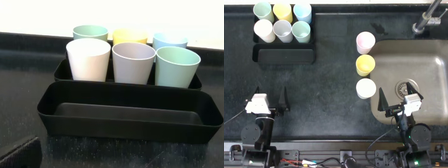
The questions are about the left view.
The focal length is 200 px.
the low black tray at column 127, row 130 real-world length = 0.260 metres.
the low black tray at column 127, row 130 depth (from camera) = 0.274 metres.
